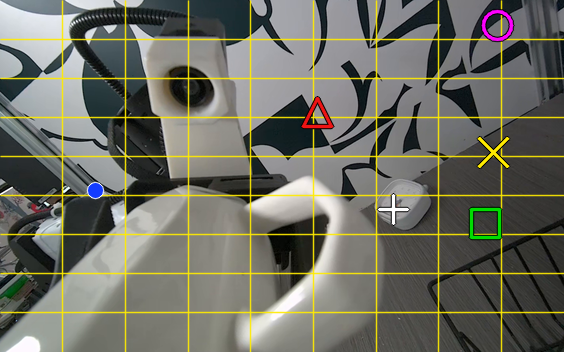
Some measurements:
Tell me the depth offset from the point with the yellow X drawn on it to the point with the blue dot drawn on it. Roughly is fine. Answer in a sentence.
Subtracting the depth of the point with the yellow X drawn on it from that of the point with the blue dot drawn on it gives 0.11 m.
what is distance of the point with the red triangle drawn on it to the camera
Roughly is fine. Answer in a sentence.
The image puts the point with the red triangle drawn on it at a depth of 0.62 m.
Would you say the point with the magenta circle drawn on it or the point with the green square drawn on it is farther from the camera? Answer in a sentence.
For the point with the magenta circle drawn on it versus the point with the green square drawn on it, the deeper object is the point with the magenta circle drawn on it.
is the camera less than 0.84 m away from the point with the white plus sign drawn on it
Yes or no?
yes
